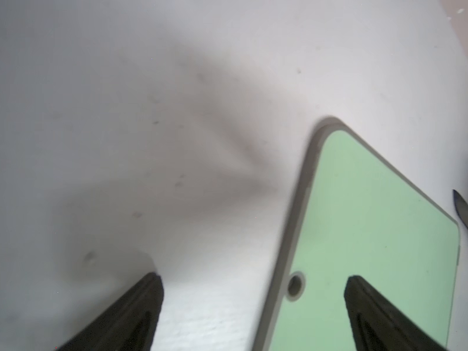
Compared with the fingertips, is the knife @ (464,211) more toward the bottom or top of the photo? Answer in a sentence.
The knife @ (464,211) is nearer the top of the photo than the fingertips.

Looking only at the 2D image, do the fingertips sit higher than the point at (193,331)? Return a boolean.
True.

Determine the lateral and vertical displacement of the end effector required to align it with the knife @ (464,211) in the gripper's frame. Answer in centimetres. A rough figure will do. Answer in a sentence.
Go 34 cm right and 11 cm down.

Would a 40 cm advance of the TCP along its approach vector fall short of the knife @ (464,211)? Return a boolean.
False

